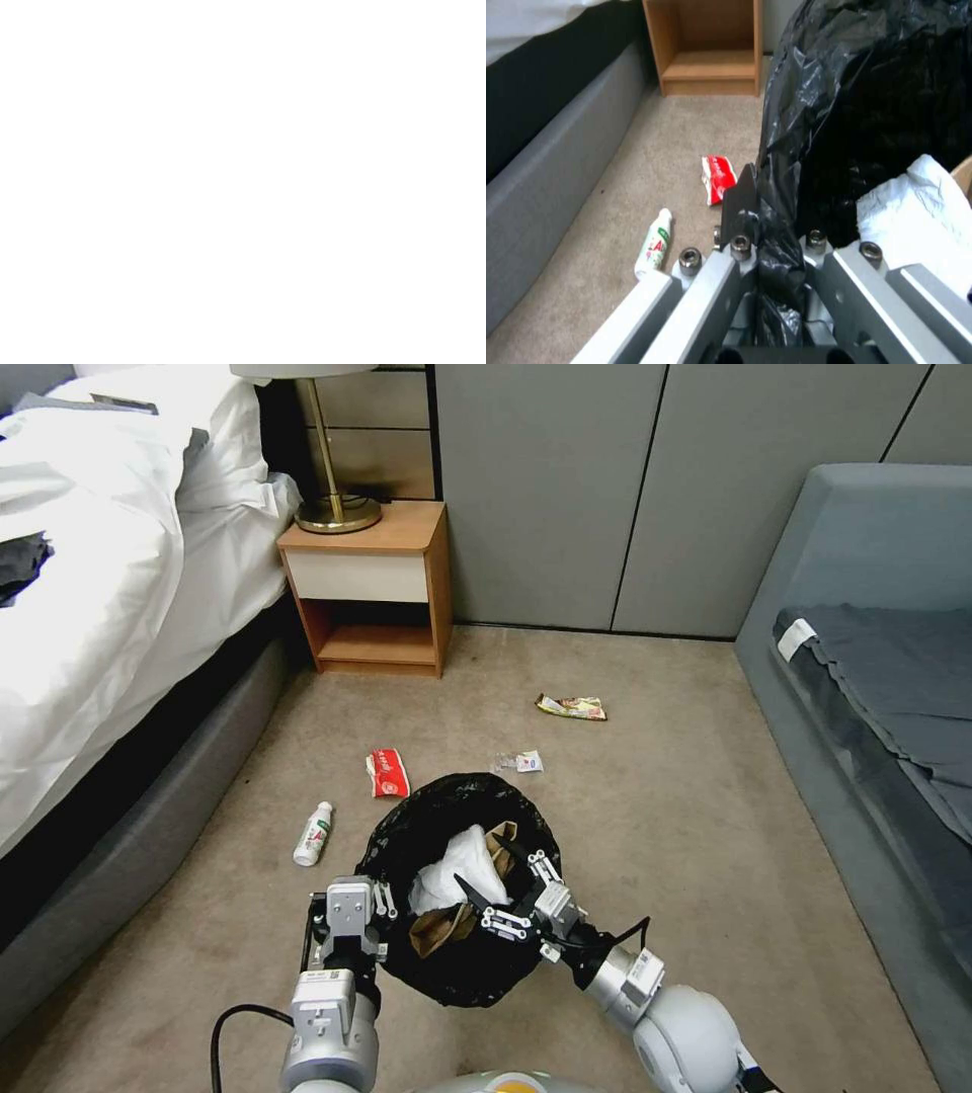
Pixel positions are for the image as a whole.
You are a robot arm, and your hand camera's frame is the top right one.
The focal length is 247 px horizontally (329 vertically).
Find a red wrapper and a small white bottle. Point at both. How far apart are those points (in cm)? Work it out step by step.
Red wrapper: at (717, 177), depth ≈ 63.1 cm
Small white bottle: at (654, 245), depth ≈ 51.0 cm
Gap in the image plane ≈ 16.7 cm
Depth gap = 63.1 − 51.0 = 12.1 cm
Total distance = √(gap in the image plane² + depth gap²) = √(16.7² + 12.1²) = 20.6 cm
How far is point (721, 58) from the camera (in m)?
1.005
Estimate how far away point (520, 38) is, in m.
0.456
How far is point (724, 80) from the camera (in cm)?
93.1
